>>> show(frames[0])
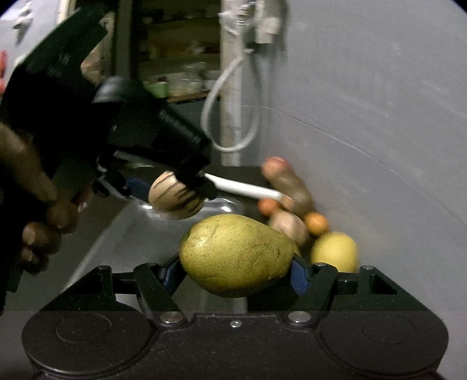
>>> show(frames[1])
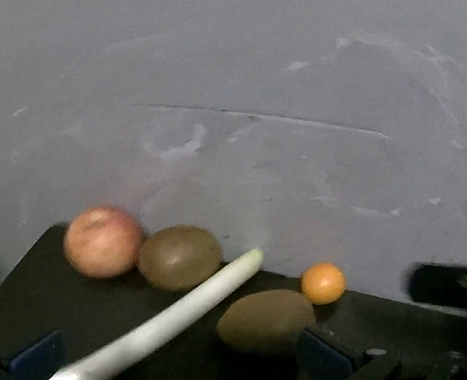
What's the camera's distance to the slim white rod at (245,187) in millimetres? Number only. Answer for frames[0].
398
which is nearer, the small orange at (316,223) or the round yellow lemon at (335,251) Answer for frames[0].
round yellow lemon
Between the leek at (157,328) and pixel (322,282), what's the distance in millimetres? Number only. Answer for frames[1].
125
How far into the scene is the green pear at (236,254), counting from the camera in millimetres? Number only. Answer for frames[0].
101
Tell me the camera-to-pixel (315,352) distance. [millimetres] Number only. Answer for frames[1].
124
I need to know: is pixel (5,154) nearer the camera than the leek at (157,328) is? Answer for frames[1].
No
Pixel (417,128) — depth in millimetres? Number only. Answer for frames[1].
191
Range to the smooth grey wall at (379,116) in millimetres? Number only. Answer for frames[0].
166
